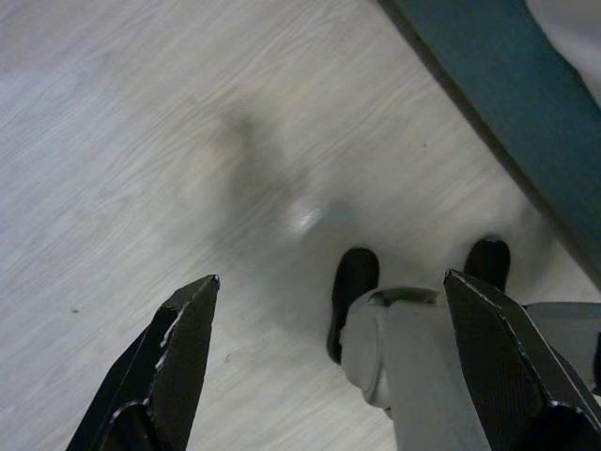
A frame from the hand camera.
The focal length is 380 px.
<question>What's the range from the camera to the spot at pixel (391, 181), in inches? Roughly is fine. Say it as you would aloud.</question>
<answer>Twenty-four inches</answer>
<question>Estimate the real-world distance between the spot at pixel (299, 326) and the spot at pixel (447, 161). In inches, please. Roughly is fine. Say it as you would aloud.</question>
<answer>Fourteen inches</answer>
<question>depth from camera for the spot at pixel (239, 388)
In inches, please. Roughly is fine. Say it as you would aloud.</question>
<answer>Twenty-four inches</answer>
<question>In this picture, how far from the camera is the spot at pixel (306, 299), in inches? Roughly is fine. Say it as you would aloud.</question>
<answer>Twenty-four inches</answer>
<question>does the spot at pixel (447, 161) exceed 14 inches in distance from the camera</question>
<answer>Yes</answer>
